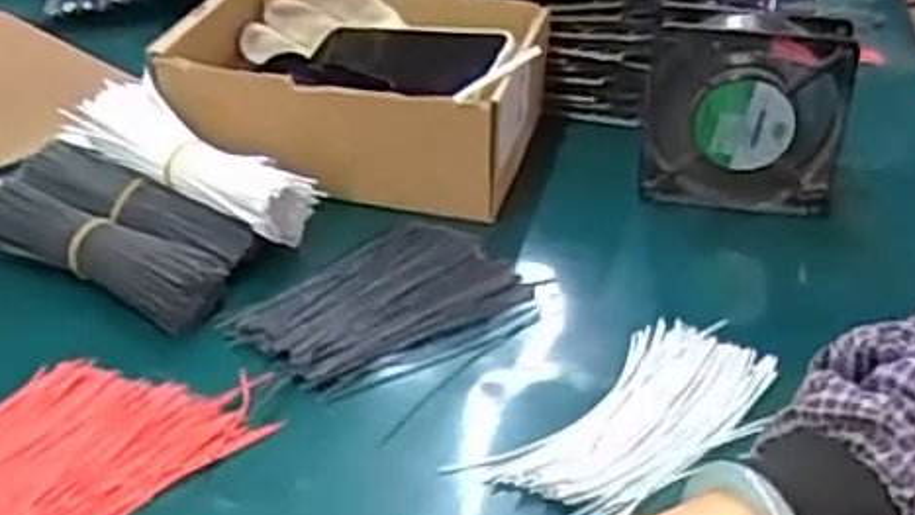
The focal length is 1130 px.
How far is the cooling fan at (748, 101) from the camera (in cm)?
71.1
